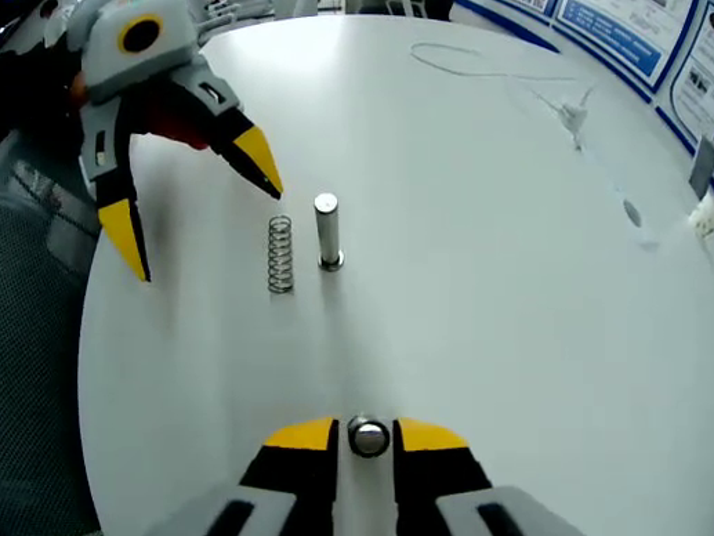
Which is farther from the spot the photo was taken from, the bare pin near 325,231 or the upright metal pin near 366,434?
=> The bare pin is the farther one.
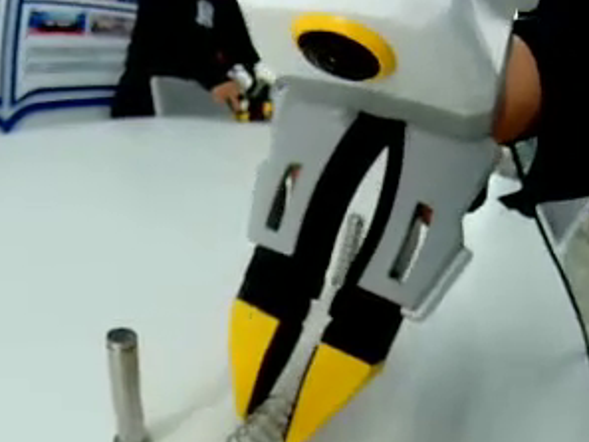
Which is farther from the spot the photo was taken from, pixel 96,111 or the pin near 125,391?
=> Pixel 96,111 is the farther one.
